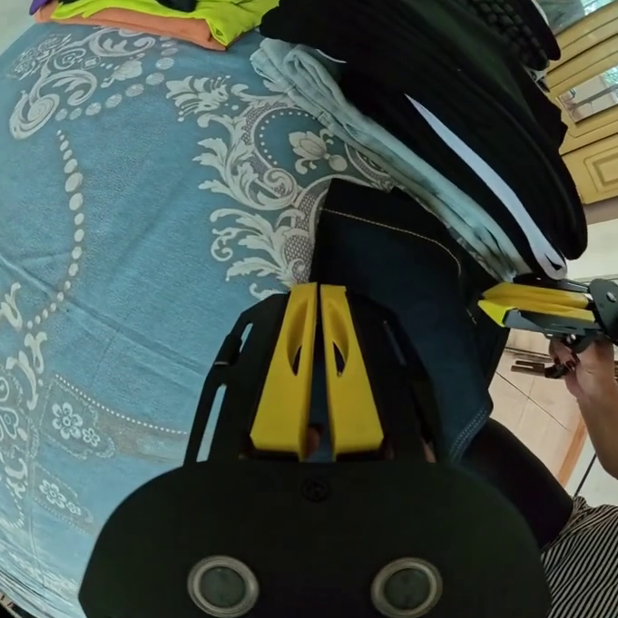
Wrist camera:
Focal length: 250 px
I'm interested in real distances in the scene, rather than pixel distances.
direct distance pixel x=160, y=152–pixel x=499, y=446: 74.8 centimetres.
pixel x=499, y=446 vs pixel x=161, y=454 closest: Pixel x=161, y=454.
which farther pixel x=349, y=131 vs pixel x=160, y=152: Pixel x=349, y=131.
